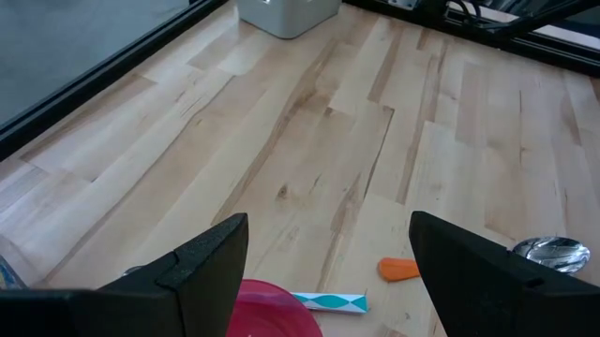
Prompt: Depth estimate for the spot at (484, 101), please. Answer in centimetres.
Response: 46.7 centimetres

Prompt: The spot at (388, 109) is how far from the camera, in centimetres?
Response: 43.0 centimetres

Prompt: How far do you reckon the spot at (510, 33) is from the spot at (484, 101), in centimetres?
Response: 20.2 centimetres

Prompt: quick check: the spot at (495, 115) or the spot at (510, 33) closer to cam?
Response: the spot at (495, 115)

Prompt: Is the spot at (449, 64) farther from the camera than the spot at (28, 228), or is it the other way around?
Response: the spot at (449, 64)

Prompt: what is distance of the spot at (443, 181) to the camera
Answer in centimetres.
Response: 36.1 centimetres

